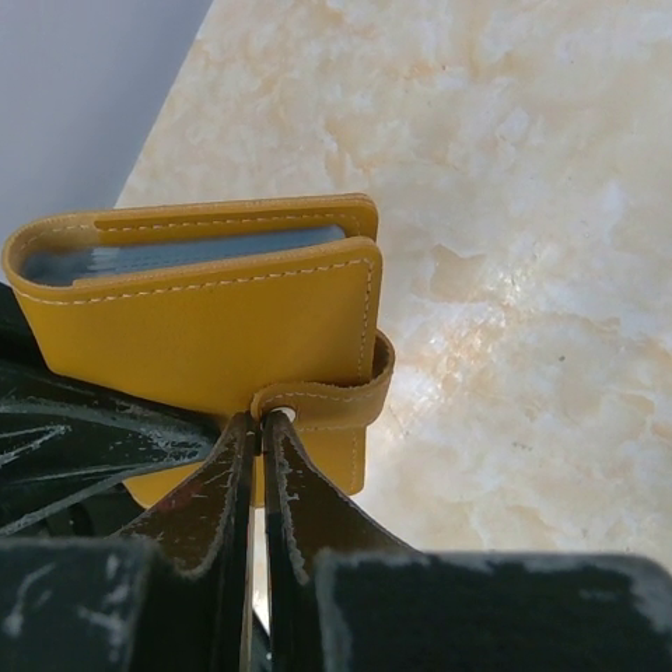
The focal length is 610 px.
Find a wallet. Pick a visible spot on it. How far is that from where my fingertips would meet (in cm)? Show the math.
Where the fingertips would meet: pixel (261, 423), depth ≈ 14.9 cm
Wallet: pixel (200, 304), depth ≈ 12.6 cm
Forward = object depth - fingertip depth = 12.6 - 14.9 = -2.3 cm
Right of the fingertips ≈ -1.2 cm
Down from the fingertips ≈ -2.8 cm
Distance = √(forward² + right² + down²) = √((-2.3)² + (-1.2)² + (-2.8)²) = 3.8 cm
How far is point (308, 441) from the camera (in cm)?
16.1
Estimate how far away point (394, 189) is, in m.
0.35
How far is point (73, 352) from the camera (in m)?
0.13
